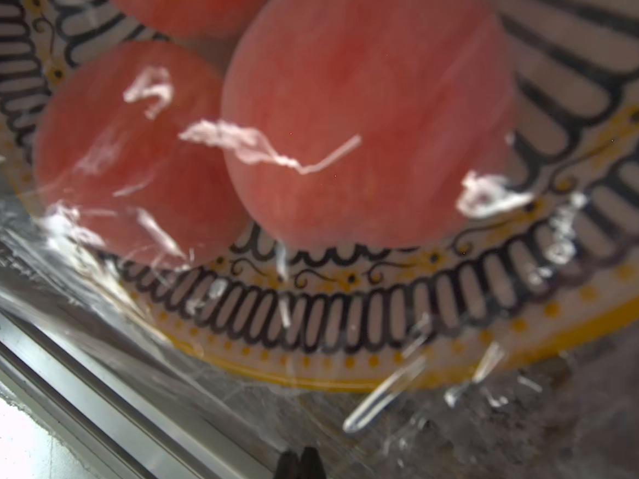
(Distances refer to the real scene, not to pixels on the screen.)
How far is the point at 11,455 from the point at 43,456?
40mm

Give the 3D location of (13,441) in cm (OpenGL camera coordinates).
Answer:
(-20.1, -12.3, -22.0)

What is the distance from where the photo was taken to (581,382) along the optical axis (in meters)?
0.097

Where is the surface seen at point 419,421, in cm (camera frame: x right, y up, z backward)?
(3.1, -5.4, -11.5)

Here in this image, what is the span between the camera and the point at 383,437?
121 millimetres

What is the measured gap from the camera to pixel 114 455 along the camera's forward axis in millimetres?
185

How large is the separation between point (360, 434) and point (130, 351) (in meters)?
0.110

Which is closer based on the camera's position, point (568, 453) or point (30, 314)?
point (568, 453)

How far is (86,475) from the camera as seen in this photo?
0.195 m

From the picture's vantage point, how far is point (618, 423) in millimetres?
96

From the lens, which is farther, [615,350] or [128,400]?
[128,400]

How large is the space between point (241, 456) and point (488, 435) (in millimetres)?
100

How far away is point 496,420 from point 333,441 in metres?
0.054

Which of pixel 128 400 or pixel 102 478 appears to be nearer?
pixel 128 400

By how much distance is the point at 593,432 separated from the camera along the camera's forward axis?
0.098 meters

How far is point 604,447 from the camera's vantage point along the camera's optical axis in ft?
0.321

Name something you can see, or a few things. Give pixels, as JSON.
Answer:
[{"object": "plate", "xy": [621, 303]}]

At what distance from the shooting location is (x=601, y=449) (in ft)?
0.322
